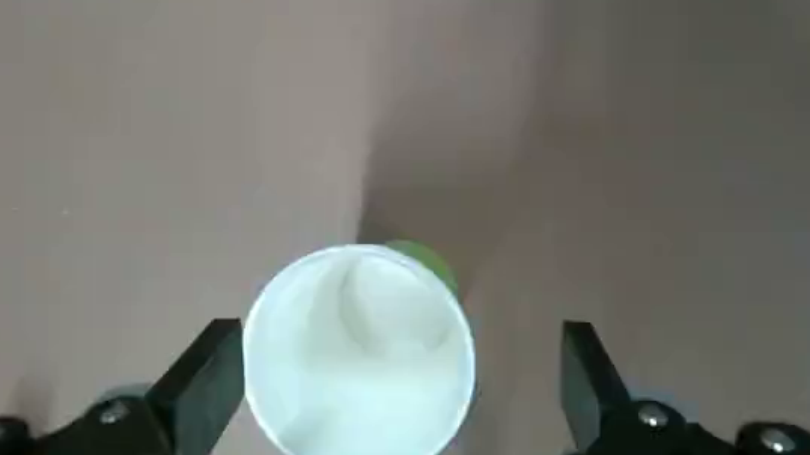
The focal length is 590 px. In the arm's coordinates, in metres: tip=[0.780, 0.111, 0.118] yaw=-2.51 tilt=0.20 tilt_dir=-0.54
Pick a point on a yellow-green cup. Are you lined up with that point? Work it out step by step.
Yellow-green cup: at (357, 360)
Where the gripper would land: (440, 271)
Offset right in the picture: about -0.034 m
Offset up in the picture: about -0.036 m
Picture right, in the arm's axes = (cos(yaw), sin(yaw)) = (cos(-2.51), sin(-2.51)) = (-0.807, -0.590)
Picture up, in the arm's axes = (-sin(yaw), cos(yaw)) = (0.590, -0.807)
Move = offset right * picture right + offset up * picture up = -0.034 * (-0.807, -0.590) + (-0.036) * (0.590, -0.807) = (0.006, 0.049) m
New position = tip + move = (0.780, 0.111) + (0.006, 0.049) = (0.786, 0.160) m
Length of the move = sqrt(0.006^2 + 0.049^2) = 0.049 m
Lined up (within 0.02 m)? 0.049 >= 0.02, so no
